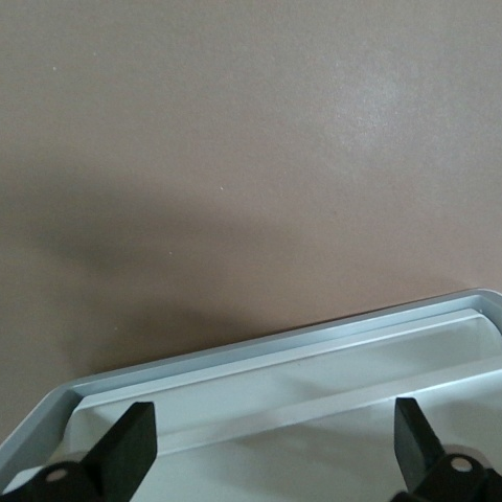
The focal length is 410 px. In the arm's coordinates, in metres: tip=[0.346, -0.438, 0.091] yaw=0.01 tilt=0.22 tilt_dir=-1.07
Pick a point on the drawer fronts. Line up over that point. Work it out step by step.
Drawer fronts: pixel (311, 419)
Going straight down, the gripper lands at: (270, 310)
Gap right in the image ≈ 0.014 m
Gap up in the image ≈ -0.006 m
Image right, in the arm's axes = (cos(yaw), sin(yaw)) = (cos(0.01), sin(0.01)) = (1.000, 0.010)
Image up, in the arm's axes = (-sin(yaw), cos(yaw)) = (-0.010, 1.000)
Move = gap right × image right + gap up × image up = 0.014 × (1.000, 0.010) + (-0.006) × (-0.010, 1.000) = (0.014, -0.006) m
New position = tip + move = (0.346, -0.438) + (0.014, -0.006) = (0.360, -0.444) m
Distance to move = √(0.014² + (-0.006)²) = 0.015 m
Lined up before moving (within 0.02 m)? 0.015 < 0.02, so yes
